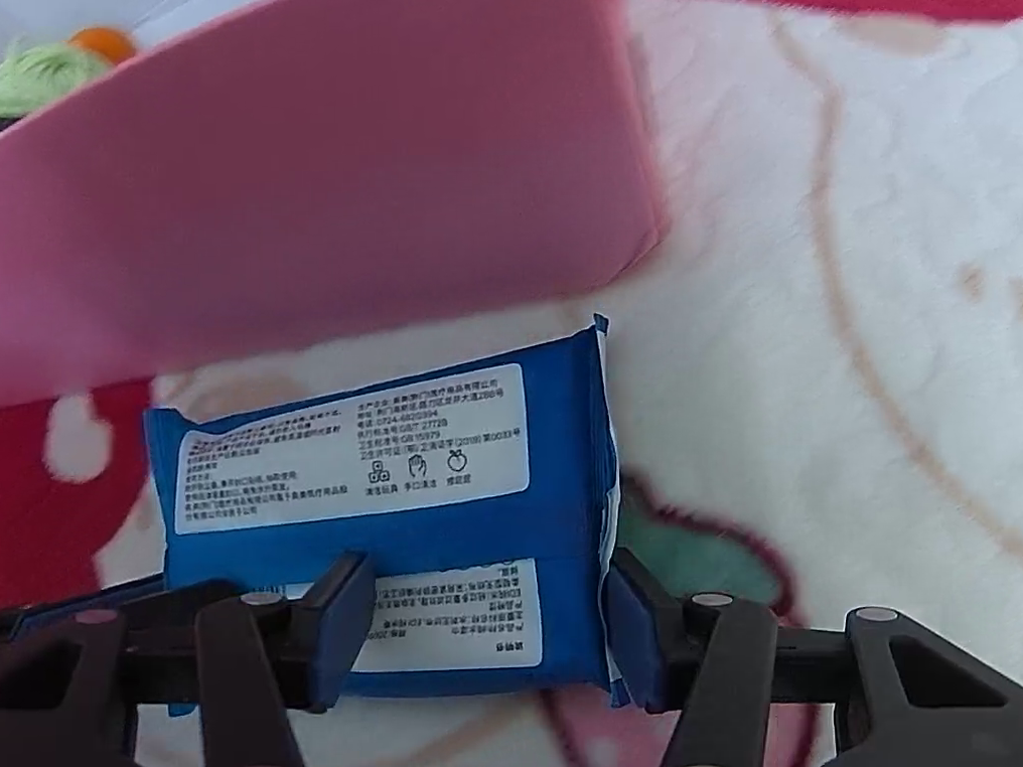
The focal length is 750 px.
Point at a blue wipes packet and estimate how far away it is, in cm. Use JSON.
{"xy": [474, 478], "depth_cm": 14.6}
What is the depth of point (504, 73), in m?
0.11
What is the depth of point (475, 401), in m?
0.15
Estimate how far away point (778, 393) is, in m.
0.16
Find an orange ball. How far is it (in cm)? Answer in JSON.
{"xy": [111, 37], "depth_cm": 26.3}
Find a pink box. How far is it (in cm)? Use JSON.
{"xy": [374, 110], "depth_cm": 12.0}
